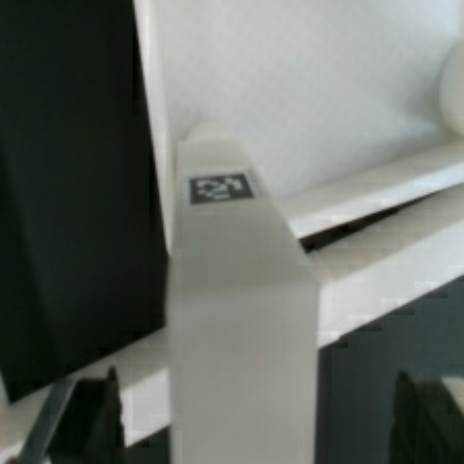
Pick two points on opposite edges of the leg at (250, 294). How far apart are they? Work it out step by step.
Actual size ≈ 2.8 cm
Edges: (181, 294), (317, 294)
Size in pixels = 317 - 181 = 136 px
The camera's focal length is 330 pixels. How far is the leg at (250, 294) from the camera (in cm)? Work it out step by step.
Depth = focal length × actual size / size in pixels = 330 × 2.8 / 136 = 6.8 cm
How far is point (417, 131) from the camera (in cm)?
20.9
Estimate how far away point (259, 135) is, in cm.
19.7
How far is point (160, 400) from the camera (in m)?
0.189
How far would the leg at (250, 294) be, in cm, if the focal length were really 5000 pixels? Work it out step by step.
Depth = focal length × actual size / size in pixels = 5000 × 2.8 / 136 = 102.9 cm
